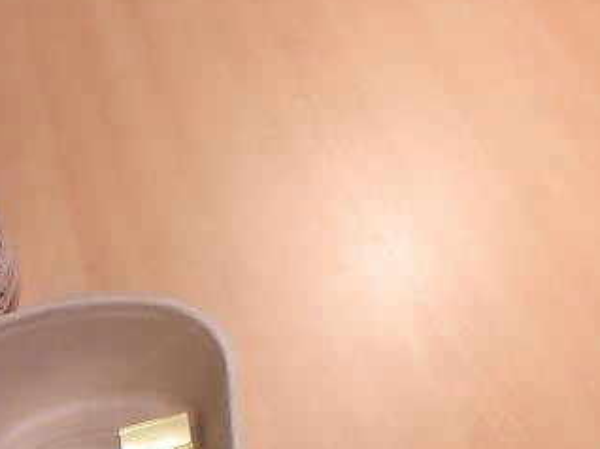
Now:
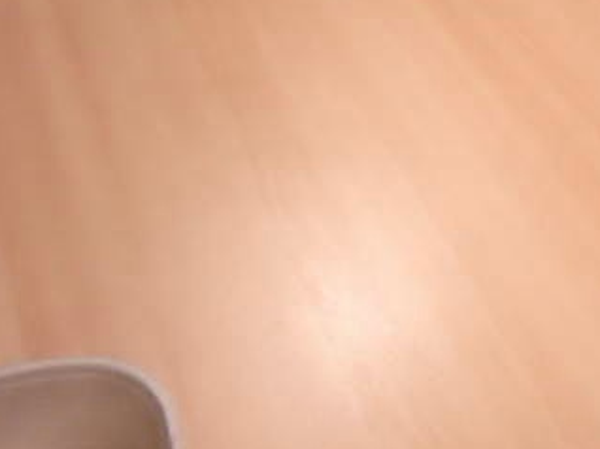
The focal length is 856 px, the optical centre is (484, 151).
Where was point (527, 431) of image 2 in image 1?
[590, 375]
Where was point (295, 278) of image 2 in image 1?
[352, 217]
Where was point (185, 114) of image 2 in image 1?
[237, 49]
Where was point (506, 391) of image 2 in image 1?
[568, 335]
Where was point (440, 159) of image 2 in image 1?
[496, 99]
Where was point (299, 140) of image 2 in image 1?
[352, 78]
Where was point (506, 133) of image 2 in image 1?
[563, 73]
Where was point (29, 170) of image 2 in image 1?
[82, 104]
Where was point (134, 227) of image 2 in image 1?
[190, 163]
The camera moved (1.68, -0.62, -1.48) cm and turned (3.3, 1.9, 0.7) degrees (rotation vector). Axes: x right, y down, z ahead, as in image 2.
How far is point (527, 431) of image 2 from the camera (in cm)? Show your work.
Same point in image 1: (590, 375)
Lens distortion: small
With the camera's turn undone = (590, 375) rotated by (-3.3, -1.9, -0.7) degrees = (566, 426)
Parallax in x = 566 − 527 = 39 px
Pixels from centre = 566 − 484 = 82 px
Depth = (focal length × move right − pixels from centre × move ahead) / parallax = (856 × 1.68 − 82 × (-1.48)) / 39 = (1438.08 − (-121.36)) / 39 = 1559.44 / 39 = 40.0 cm
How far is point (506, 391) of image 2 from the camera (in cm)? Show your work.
Same point in image 1: (568, 335)
Lens distortion: small
With the camera's turn undone = (568, 335) rotated by (-3.3, -1.9, -0.7) degrees = (543, 386)
Parallax in x = 543 − 506 = 37 px
Pixels from centre = 543 − 484 = 59 px
Depth = (focal length × move right − pixels from centre × move ahead) / parallax = (856 × 1.68 − 59 × (-1.48)) / 37 = (1438.08 − (-87.32)) / 37 = 1525.4 / 37 = 41.2 cm
